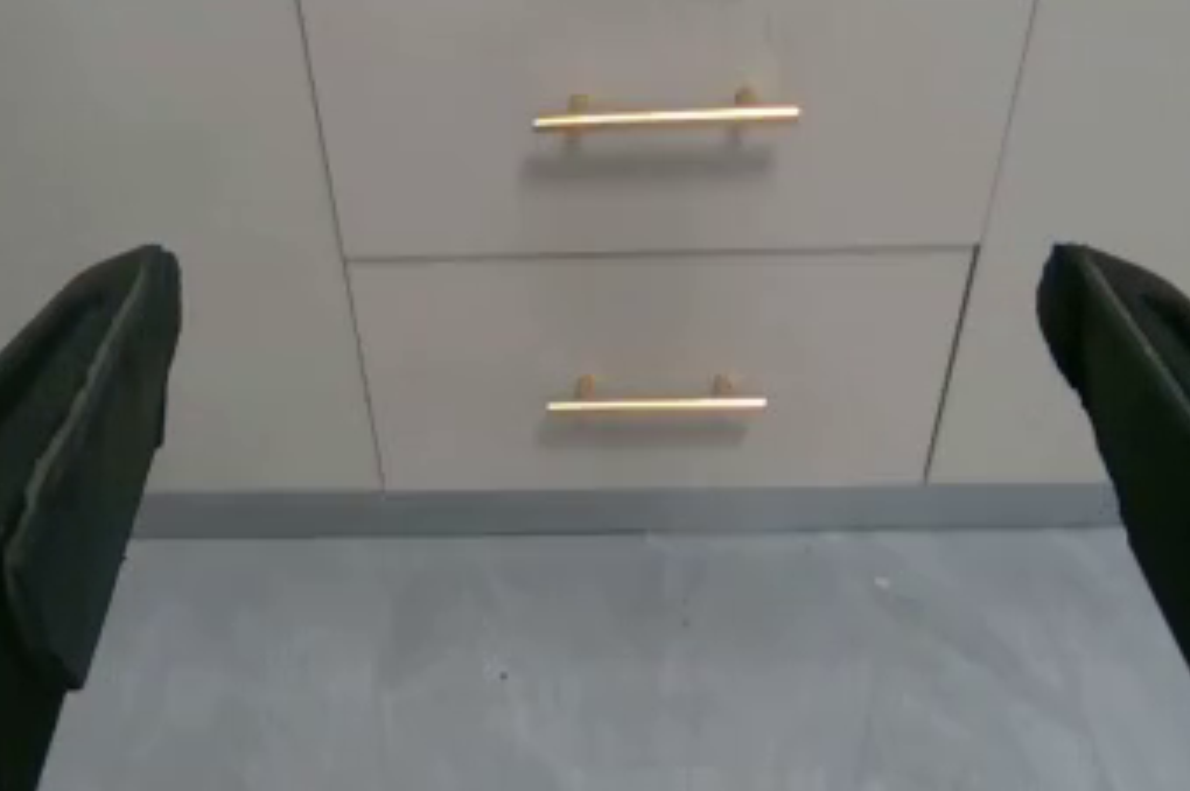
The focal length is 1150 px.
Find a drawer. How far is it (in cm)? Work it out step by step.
Pixel: (838, 5)
Edges: (316, 87), (1012, 70)
Apparent size = sqrt((1012 - 316)^2 + (87 - 70)^2) = 696 px
Physical size ≈ 39.2 cm
Depth = focal length * physical size / apparent size = 1150 * 39.2 / 696 = 64.8 cm
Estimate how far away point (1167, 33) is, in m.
0.623
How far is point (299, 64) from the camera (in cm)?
64.8
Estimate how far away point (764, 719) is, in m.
0.808
